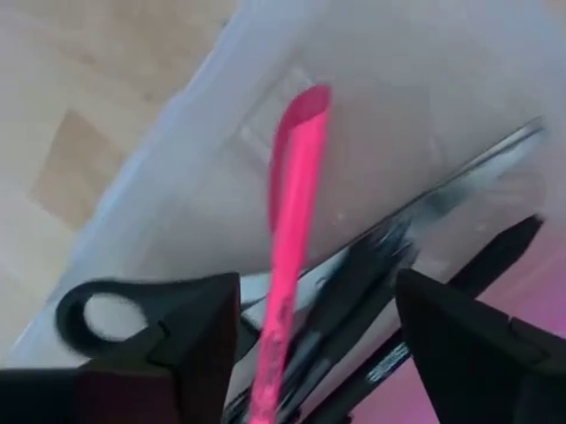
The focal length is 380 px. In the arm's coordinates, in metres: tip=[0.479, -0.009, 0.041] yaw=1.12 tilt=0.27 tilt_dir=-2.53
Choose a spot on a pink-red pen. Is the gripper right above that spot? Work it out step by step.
Pink-red pen: at (294, 201)
Spot straight below the gripper: (327, 256)
Offset right in the image ~ -0.010 m
Offset up in the image ~ 0.021 m
Image right, in the arm's axes = (cos(yaw), sin(yaw)) = (cos(1.12), sin(1.12)) = (0.436, 0.900)
Image up, in the arm's axes = (-sin(yaw), cos(yaw)) = (-0.900, 0.436)
Move = offset right * image right + offset up * image up = -0.010 * (0.436, 0.900) + 0.021 * (-0.900, 0.436) = (-0.023, 0.000) m
Target = tip + move = (0.479, -0.009) + (-0.023, 0.000) = (0.456, -0.009) m
Length of the move = sqrt((-0.023)**2 + 0.000**2) = 0.023 m
Lined up (within 0.02 m)? 0.023 >= 0.02, so no
